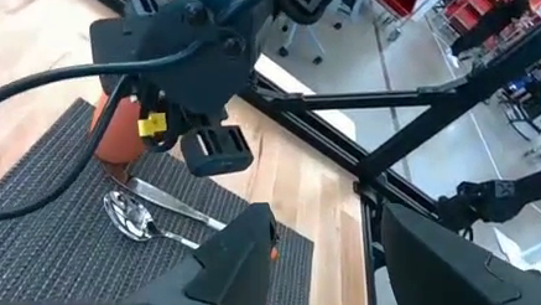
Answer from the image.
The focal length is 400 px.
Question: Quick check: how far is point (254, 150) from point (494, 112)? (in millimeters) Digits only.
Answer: 5243

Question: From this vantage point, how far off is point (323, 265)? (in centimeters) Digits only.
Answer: 56.6

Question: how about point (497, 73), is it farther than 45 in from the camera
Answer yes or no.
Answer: no

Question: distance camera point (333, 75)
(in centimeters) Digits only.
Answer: 314.8

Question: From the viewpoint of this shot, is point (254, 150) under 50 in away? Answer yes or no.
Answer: yes

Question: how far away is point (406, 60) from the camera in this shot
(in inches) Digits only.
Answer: 166.4

